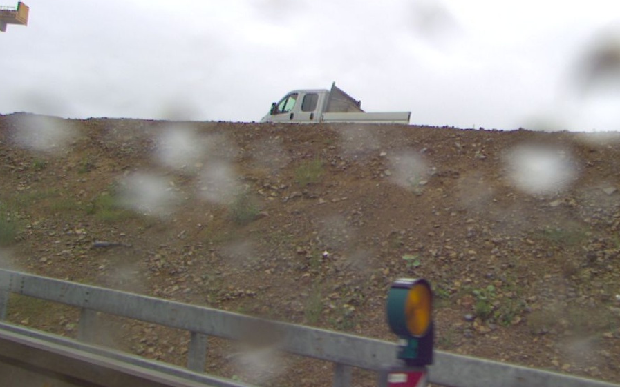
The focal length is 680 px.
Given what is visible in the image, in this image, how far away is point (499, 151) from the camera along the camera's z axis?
14.3 m

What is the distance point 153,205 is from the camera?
15165mm

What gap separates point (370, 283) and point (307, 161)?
5.82 metres

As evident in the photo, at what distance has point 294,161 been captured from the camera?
15805 millimetres

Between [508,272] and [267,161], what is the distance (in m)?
7.74

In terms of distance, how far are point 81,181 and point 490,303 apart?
1193 centimetres

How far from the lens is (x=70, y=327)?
33.2ft

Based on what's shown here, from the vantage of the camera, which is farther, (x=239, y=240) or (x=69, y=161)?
(x=69, y=161)

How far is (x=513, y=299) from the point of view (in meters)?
8.86

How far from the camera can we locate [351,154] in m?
15.5

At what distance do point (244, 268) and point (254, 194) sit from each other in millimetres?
3228

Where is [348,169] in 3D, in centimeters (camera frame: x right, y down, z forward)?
(86, -49, 1475)

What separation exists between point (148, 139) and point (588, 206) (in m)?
13.2

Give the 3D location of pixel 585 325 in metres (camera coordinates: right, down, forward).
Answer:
(3.40, 1.56, 8.00)

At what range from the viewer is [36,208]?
16.4m

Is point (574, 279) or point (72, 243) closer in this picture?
point (574, 279)

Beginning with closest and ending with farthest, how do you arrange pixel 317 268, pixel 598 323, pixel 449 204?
pixel 598 323, pixel 317 268, pixel 449 204

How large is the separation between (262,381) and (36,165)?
13.4 m

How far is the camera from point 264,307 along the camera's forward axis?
984 cm

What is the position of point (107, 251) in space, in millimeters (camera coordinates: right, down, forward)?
(-3687, 1056, 13067)

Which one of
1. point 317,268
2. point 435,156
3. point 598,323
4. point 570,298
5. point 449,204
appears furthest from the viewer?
point 435,156

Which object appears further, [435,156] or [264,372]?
[435,156]

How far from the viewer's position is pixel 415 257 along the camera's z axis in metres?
10.5
